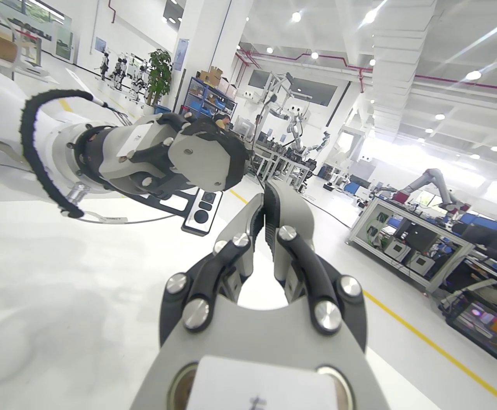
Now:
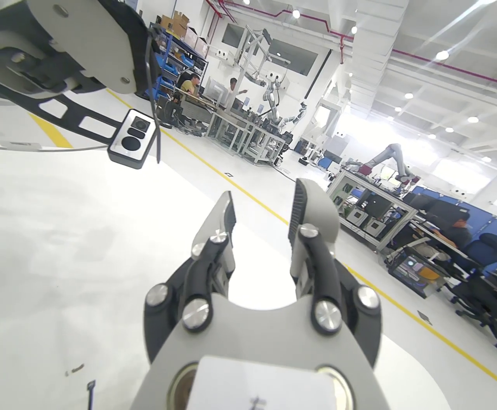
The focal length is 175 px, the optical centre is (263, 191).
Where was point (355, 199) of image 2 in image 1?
[393, 229]
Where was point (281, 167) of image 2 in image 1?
[305, 194]
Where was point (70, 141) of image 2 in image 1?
hidden
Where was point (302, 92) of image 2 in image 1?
[323, 121]
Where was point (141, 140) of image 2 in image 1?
[209, 212]
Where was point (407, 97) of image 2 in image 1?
[439, 118]
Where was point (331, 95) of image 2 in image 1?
[353, 121]
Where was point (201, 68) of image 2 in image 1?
[231, 108]
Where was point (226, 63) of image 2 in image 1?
[252, 101]
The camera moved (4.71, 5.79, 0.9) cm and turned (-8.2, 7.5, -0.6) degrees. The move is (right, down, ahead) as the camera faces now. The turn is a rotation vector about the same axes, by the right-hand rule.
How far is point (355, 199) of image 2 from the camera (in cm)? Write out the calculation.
In image 1: (393, 229)
Lens distortion: small
Corrected for the turn = (393, 229) rotated by (8.2, -7.5, 0.6) degrees = (358, 202)
Shift in x = 358 - 355 = 3 px, too small to triangulate
Estimated depth ≈ 340.4 cm
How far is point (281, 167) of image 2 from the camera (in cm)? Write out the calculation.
In image 1: (305, 194)
Lens distortion: small
Corrected for the turn = (305, 194) rotated by (8.2, -7.5, 0.6) degrees = (282, 169)
Shift in y = 169 - 167 = 2 px, too small to triangulate
Estimated depth ≈ 513.6 cm
